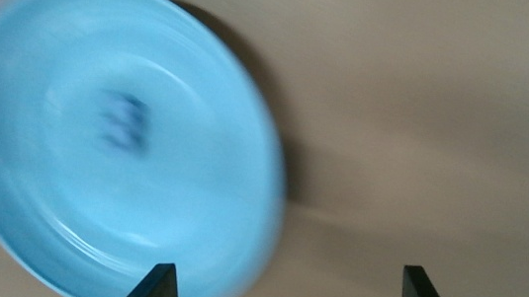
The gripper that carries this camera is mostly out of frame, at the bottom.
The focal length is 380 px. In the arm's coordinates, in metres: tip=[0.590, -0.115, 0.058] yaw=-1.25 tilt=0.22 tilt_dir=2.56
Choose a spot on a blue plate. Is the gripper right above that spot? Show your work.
Blue plate: at (137, 153)
Where the gripper would land: (314, 224)
Gap right in the image: about -0.102 m
Gap up in the image: about 0.044 m
Image right, in the arm's axes = (cos(yaw), sin(yaw)) = (cos(-1.25), sin(-1.25)) = (0.315, -0.949)
Image up, in the arm's axes = (-sin(yaw), cos(yaw)) = (0.949, 0.315)
Move = gap right * image right + gap up * image up = -0.102 * (0.315, -0.949) + 0.044 * (0.949, 0.315) = (0.010, 0.111) m
New position = tip + move = (0.590, -0.115) + (0.010, 0.111) = (0.600, -0.004) m
Distance to move = sqrt(0.010^2 + 0.111^2) = 0.111 m
Lined up (within 0.02 m)? 0.111 >= 0.02, so no
